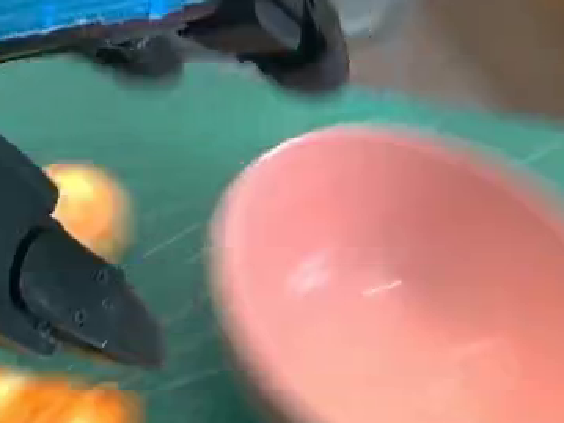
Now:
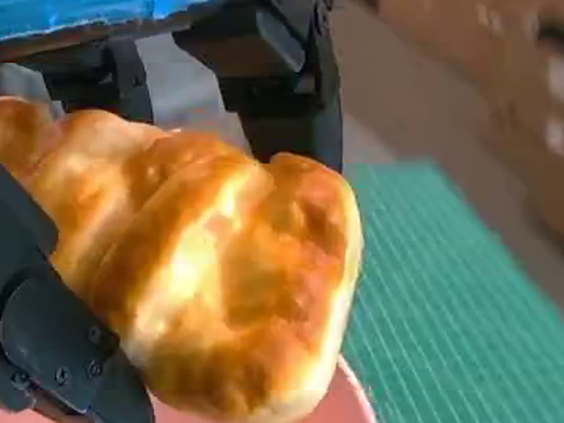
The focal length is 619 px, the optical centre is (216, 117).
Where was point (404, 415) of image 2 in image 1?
out of view
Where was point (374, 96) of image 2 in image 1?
[506, 64]
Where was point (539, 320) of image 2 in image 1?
out of view
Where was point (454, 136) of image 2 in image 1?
out of view
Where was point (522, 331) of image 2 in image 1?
out of view
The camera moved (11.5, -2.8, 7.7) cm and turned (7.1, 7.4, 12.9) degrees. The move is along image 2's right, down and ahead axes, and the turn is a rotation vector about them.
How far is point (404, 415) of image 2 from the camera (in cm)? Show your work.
Same point in image 1: out of view, so can't triangulate
Depth by eye ≈ 32.0 cm
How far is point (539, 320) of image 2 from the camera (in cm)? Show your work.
Same point in image 1: out of view, so can't triangulate
Depth by eye ≈ 37.8 cm
